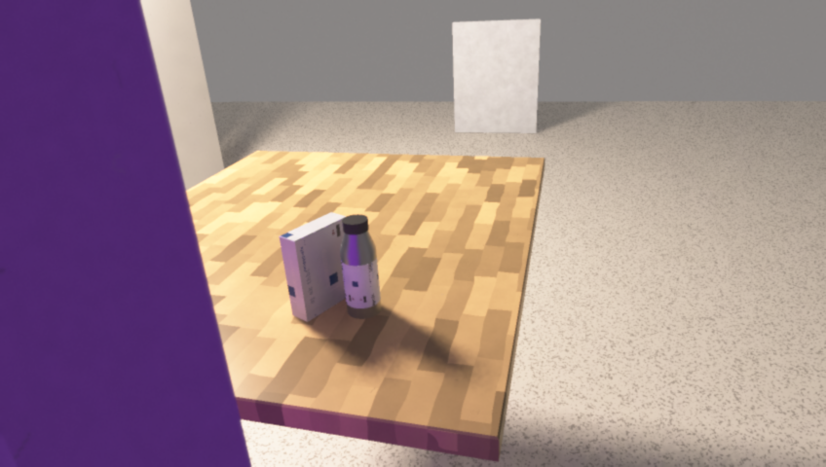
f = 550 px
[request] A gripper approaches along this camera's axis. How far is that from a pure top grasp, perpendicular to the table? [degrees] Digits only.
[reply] 65
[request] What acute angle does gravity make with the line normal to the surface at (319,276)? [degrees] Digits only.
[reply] 90
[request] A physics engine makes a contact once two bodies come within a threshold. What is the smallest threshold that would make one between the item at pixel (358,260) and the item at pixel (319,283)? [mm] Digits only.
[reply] 17
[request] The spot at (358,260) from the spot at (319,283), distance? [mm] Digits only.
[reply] 68
